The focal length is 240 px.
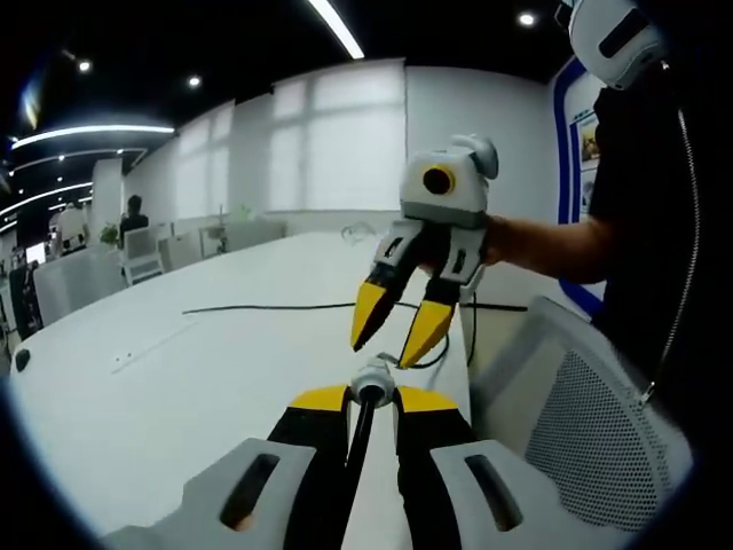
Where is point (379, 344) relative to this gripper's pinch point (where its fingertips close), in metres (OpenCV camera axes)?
(0.014, 0.063, 0.316)

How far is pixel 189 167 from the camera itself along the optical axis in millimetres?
2974

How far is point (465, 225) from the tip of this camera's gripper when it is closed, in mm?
156

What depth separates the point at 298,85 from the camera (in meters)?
2.218

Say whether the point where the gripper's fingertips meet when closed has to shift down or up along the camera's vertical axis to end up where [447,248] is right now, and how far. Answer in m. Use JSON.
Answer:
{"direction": "up", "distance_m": 0.086}

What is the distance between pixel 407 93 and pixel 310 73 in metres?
1.268

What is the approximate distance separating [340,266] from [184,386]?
2.525 ft

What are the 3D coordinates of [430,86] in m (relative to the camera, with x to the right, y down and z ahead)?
(0.626, -2.005, 1.897)

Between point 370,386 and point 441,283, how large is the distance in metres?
0.098

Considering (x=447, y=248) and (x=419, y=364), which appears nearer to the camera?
(x=447, y=248)

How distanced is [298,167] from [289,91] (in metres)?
1.128

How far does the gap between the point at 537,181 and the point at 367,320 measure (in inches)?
102.99

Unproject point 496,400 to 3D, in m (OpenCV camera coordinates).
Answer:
(0.168, 0.164, 0.262)

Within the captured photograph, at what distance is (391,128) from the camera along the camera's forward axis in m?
2.166

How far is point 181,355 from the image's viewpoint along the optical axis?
1.098 feet

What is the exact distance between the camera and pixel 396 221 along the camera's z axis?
0.748 feet

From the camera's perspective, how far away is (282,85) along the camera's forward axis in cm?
225.6

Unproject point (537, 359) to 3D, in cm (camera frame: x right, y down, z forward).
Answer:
(20.0, 9.7, 22.7)

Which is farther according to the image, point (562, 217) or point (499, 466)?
point (562, 217)

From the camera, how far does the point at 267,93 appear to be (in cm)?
232.8

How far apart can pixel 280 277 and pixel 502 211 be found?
218.7 cm

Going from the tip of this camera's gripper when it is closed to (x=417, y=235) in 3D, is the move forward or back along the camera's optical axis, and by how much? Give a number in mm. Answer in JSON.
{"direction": "forward", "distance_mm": 93}

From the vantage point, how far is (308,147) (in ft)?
7.990

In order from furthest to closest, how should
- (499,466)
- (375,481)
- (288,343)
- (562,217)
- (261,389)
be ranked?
(562,217) → (288,343) → (261,389) → (375,481) → (499,466)

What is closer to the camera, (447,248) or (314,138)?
(447,248)

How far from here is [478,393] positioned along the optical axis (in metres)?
0.300

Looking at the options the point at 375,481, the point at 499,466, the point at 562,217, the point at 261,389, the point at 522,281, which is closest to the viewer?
the point at 499,466
